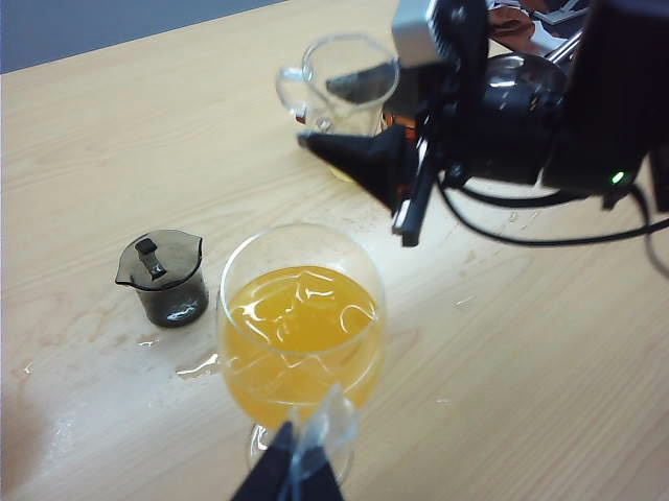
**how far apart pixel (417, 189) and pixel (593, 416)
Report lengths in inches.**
about 9.5 in

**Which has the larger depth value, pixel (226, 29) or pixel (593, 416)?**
pixel (226, 29)

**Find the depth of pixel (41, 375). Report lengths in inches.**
about 14.1 in

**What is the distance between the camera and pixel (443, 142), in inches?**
about 11.0 in

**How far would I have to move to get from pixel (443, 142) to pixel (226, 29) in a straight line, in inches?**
about 21.8 in

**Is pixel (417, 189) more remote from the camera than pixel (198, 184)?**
no

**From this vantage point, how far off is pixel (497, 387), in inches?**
about 14.8 in

